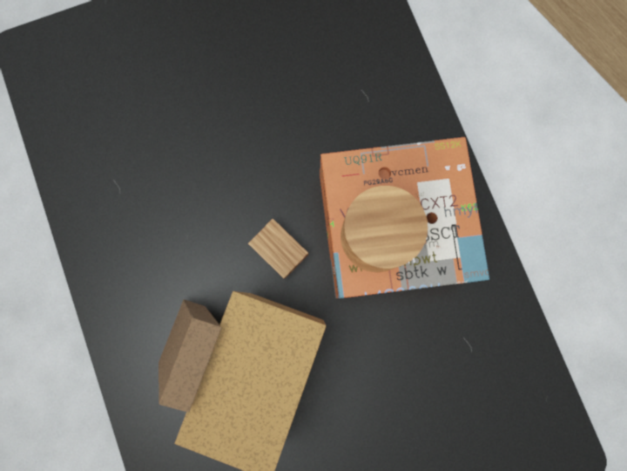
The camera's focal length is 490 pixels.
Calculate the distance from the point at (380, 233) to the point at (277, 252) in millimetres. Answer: About 110 millimetres.
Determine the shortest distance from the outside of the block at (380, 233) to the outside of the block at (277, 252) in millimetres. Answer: About 17 millimetres.
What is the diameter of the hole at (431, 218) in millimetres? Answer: About 8 millimetres.
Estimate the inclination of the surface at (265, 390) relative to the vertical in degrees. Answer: About 90 degrees.
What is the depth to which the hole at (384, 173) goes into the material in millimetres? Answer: About 7 millimetres.
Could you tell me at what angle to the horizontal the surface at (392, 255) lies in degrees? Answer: About 0 degrees.
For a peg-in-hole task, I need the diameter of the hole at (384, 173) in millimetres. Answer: About 9 millimetres.
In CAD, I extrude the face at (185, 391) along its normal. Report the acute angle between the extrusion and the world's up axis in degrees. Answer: About 19 degrees.
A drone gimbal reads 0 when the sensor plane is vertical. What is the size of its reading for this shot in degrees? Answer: About 82 degrees.
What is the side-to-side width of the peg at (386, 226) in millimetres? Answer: About 49 millimetres.
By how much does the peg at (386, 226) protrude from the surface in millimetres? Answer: About 43 millimetres.
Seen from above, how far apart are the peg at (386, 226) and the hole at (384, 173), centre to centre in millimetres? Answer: About 44 millimetres.
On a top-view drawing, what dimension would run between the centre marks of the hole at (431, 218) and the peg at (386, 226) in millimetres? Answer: About 39 millimetres.
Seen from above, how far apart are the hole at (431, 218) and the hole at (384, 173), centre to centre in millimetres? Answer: About 44 millimetres.
